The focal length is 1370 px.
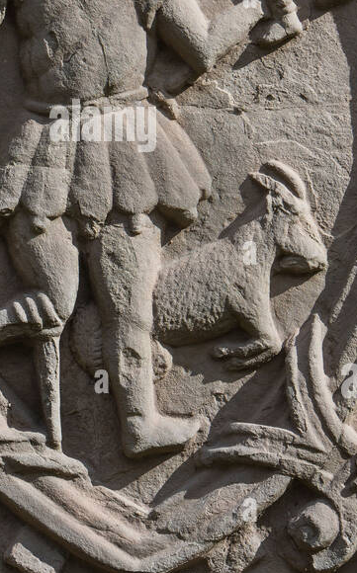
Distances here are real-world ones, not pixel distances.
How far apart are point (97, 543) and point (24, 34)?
945 millimetres

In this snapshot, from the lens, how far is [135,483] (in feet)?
8.39

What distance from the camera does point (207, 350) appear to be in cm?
258

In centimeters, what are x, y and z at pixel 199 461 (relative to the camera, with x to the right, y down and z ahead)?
(4, 32, 256)

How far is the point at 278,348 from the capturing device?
8.44ft

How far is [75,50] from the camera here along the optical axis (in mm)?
2509

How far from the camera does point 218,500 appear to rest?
254 centimetres

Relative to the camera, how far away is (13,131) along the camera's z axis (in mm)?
2536

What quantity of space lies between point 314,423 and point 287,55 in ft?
2.26

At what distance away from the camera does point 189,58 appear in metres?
2.56

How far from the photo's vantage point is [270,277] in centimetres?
258

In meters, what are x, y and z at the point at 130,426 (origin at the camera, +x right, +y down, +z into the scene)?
(-0.09, 0.25, 2.52)

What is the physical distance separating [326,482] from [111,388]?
1.40ft

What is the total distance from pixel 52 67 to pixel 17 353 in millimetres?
534

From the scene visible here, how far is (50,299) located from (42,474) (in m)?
0.32

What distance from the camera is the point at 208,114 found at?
2587 millimetres

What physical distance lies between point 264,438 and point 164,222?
0.44 metres

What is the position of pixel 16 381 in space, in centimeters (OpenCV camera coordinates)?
(-30, 18, 256)
